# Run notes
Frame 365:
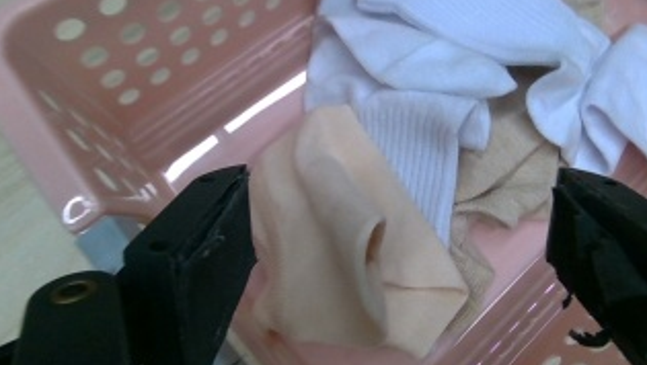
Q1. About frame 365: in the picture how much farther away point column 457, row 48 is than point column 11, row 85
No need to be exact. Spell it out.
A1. sixty millimetres

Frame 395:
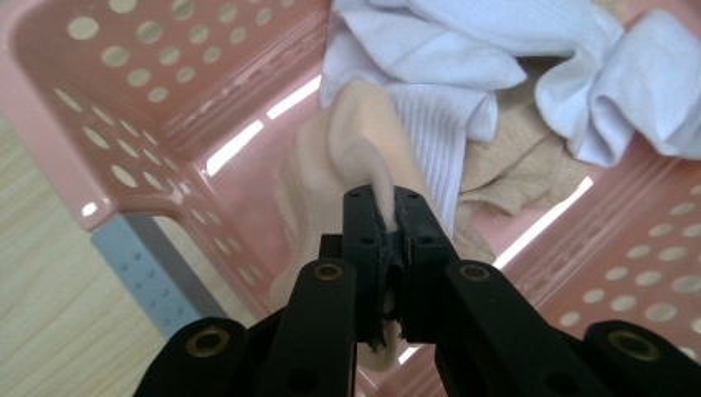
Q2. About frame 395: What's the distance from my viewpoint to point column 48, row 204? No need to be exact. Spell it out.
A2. one hundred seventy-five millimetres

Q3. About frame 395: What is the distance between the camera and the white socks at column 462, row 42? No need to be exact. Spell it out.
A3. one hundred fifty-five millimetres

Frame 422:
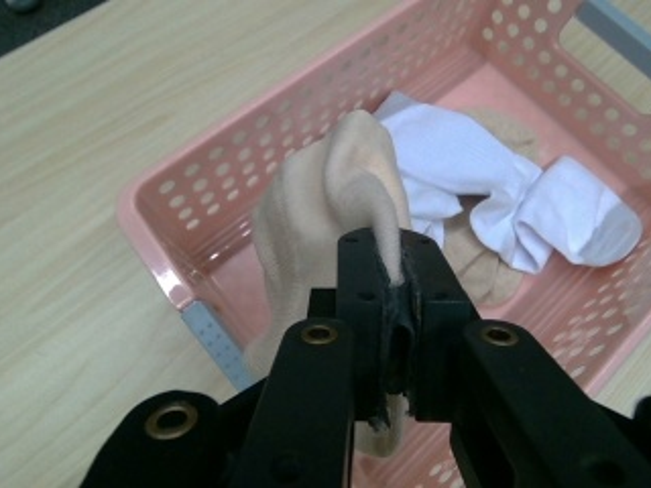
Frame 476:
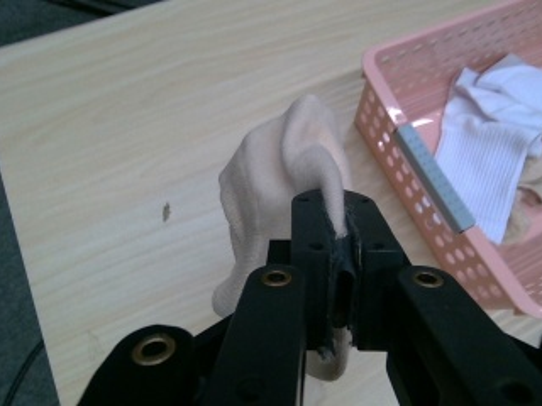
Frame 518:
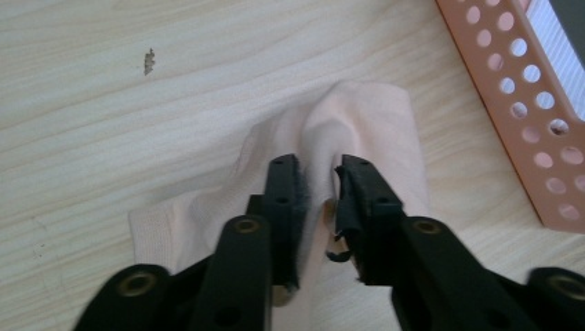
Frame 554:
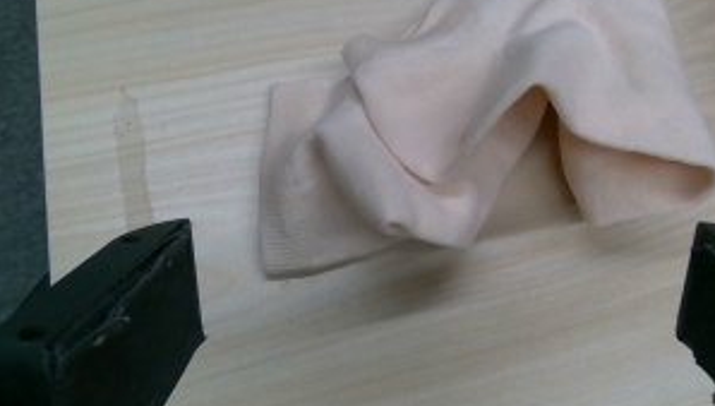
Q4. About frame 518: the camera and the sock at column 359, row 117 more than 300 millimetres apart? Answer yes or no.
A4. no

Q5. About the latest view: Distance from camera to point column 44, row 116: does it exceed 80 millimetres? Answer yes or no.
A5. yes

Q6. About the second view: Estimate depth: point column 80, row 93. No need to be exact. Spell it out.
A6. one hundred twenty-one millimetres

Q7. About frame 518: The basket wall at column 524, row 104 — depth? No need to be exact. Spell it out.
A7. one hundred sixty millimetres

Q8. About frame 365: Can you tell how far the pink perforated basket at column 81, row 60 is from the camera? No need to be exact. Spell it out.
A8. one hundred fifty-six millimetres

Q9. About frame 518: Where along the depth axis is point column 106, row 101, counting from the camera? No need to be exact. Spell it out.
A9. one hundred sixty-seven millimetres

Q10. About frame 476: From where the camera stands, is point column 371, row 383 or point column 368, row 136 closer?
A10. point column 371, row 383

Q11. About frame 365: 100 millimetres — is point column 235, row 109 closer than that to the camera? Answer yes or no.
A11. no

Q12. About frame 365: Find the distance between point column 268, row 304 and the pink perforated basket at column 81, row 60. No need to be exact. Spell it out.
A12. one hundred five millimetres

